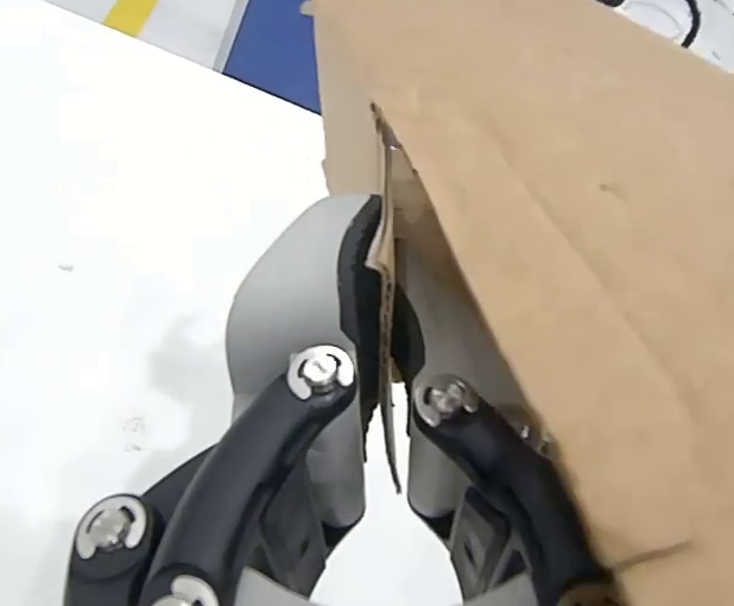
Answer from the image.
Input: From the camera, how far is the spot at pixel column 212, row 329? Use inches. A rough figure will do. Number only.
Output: 18
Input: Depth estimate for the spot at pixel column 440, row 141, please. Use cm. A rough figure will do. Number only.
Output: 9
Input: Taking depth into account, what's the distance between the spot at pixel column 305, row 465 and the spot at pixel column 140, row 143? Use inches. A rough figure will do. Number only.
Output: 20
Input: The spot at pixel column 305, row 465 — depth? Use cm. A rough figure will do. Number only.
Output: 9
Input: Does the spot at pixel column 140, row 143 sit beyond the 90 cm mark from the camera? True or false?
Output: False
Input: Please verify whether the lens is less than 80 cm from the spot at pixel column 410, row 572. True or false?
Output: True
